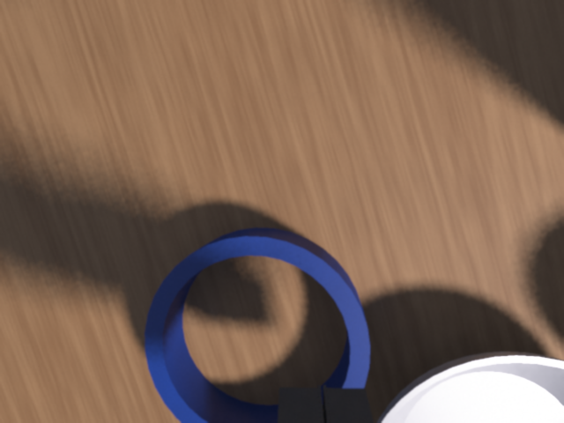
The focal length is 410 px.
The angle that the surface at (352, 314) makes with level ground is 0°.
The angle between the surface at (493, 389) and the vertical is 90°.
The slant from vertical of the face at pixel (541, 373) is 43°.
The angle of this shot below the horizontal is 82°.
